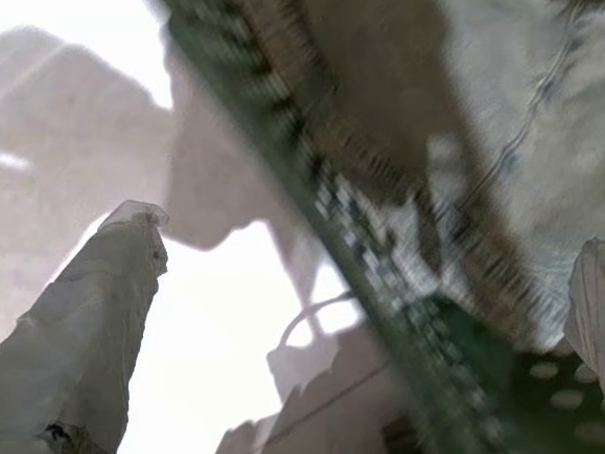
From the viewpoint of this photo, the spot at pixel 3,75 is 47.8 cm away.
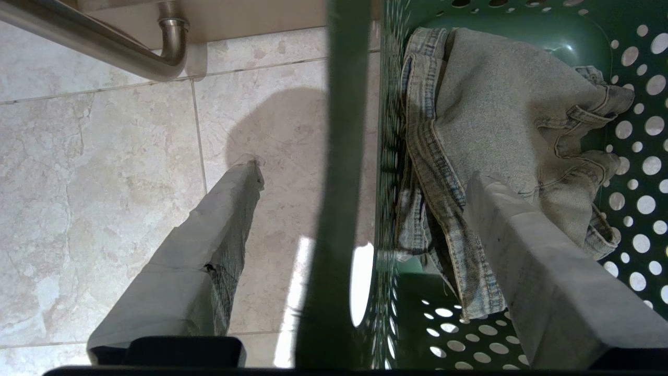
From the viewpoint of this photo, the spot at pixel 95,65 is 45.5 cm away.
